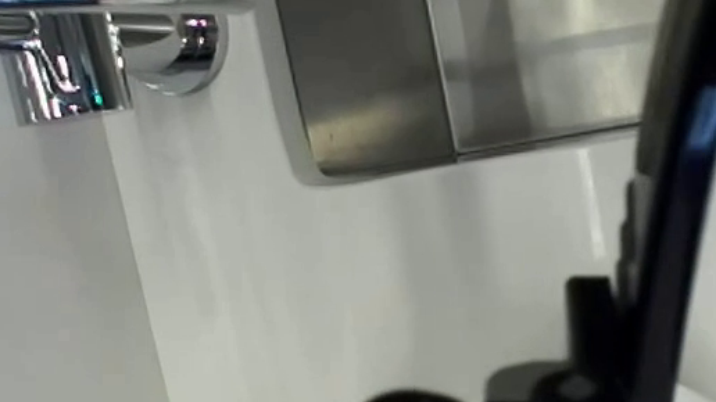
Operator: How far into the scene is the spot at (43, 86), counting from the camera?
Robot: Approximately 38.5 cm.
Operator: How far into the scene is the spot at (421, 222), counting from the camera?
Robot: Approximately 41.3 cm.
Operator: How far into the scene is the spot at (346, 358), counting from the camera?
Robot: Approximately 44.1 cm.
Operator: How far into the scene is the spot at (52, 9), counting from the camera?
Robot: Approximately 24.4 cm.
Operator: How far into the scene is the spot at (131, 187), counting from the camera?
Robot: Approximately 48.1 cm.
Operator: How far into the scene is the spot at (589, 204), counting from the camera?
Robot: Approximately 37.5 cm.
